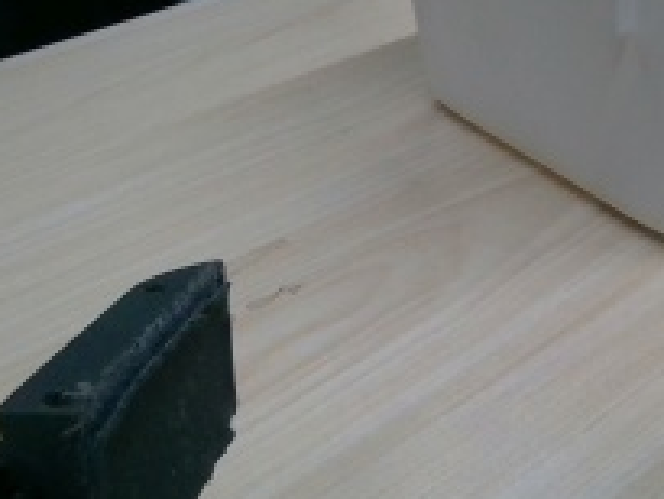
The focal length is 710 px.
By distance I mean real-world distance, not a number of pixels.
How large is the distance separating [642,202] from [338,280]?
108 millimetres

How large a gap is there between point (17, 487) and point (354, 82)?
31.7cm

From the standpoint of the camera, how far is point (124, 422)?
0.235 ft

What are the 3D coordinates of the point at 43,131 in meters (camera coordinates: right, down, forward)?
(-0.146, -0.061, 0.391)

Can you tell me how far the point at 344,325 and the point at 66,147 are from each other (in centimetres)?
20.9

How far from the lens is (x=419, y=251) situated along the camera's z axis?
25.1 cm

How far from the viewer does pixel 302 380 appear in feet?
0.71

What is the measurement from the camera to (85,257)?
29.4 centimetres

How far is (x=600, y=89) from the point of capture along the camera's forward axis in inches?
8.55

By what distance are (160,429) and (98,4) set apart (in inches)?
52.10

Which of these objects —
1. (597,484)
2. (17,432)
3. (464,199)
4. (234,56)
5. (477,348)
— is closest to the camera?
(17,432)

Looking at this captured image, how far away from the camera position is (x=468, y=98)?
11.58 inches

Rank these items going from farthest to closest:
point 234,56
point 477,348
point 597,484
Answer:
point 234,56
point 477,348
point 597,484

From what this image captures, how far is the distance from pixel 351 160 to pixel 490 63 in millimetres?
74

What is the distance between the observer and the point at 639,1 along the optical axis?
18.7 centimetres

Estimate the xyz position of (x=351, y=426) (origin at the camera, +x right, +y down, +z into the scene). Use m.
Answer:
(0.006, 0.050, 0.200)

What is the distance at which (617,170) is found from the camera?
0.23 metres

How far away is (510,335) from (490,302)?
0.051 feet

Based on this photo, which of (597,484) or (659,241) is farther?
(659,241)

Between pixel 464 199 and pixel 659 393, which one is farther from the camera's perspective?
pixel 464 199

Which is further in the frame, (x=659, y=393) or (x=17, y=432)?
(x=659, y=393)

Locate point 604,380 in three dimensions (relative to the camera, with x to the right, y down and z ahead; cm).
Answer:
(7.7, 3.7, 19.0)

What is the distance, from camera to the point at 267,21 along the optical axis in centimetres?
45.3
